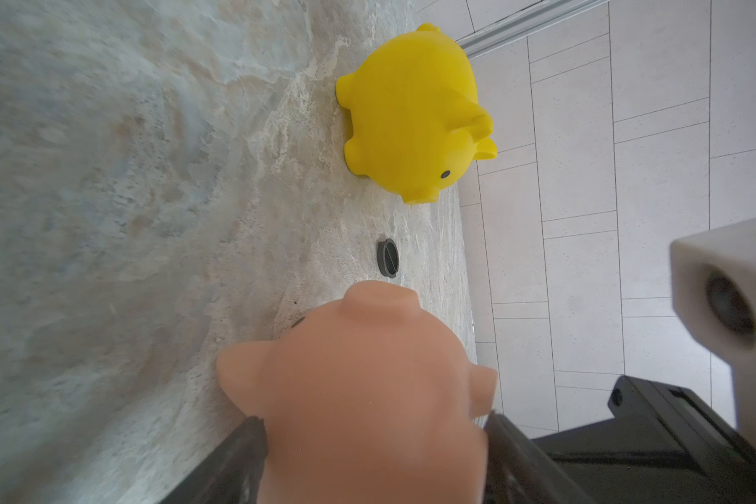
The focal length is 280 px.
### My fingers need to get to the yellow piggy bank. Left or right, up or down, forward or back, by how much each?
3.3 centimeters right, 8.2 centimeters up, 15.5 centimeters forward

